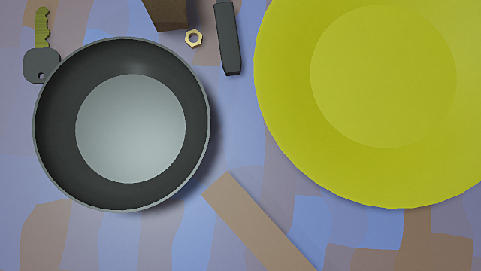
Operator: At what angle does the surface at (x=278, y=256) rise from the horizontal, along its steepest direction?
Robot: 0 degrees
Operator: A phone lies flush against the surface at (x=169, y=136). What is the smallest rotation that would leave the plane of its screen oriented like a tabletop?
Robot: 0 degrees
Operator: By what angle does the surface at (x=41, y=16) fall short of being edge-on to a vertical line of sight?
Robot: 89 degrees
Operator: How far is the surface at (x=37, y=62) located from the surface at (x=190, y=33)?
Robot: 91 mm
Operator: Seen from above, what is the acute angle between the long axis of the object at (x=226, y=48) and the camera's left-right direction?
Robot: 82 degrees
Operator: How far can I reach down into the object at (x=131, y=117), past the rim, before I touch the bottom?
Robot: 20 mm
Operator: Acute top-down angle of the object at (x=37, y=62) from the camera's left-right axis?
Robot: 88 degrees
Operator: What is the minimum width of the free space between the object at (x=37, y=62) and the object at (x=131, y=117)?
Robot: 16 mm
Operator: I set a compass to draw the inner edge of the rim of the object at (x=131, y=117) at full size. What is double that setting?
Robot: 91 mm
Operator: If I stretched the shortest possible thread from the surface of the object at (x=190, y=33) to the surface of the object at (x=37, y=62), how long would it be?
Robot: 75 mm
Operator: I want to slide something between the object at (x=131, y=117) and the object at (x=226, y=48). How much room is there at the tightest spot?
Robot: 20 mm
